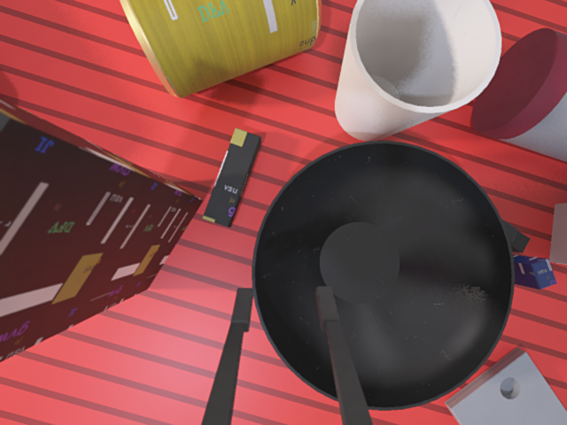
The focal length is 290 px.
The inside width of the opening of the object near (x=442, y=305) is 15.7 cm.
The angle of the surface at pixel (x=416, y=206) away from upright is 49 deg.
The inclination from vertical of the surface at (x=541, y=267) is 88 deg.
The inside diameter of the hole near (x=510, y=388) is 1.6 cm.
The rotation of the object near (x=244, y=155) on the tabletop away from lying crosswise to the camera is 71 deg.
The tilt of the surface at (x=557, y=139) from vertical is 17 deg.
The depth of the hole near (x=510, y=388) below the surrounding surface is 0.7 cm.
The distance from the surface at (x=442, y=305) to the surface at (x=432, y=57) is 16.8 cm.
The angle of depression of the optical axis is 86 deg.
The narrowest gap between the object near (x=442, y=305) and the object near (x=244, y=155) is 3.7 cm.
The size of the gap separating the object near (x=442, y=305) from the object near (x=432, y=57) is 0.9 cm.
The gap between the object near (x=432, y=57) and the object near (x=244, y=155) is 6.1 cm.
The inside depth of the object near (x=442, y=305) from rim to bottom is 5.0 cm.
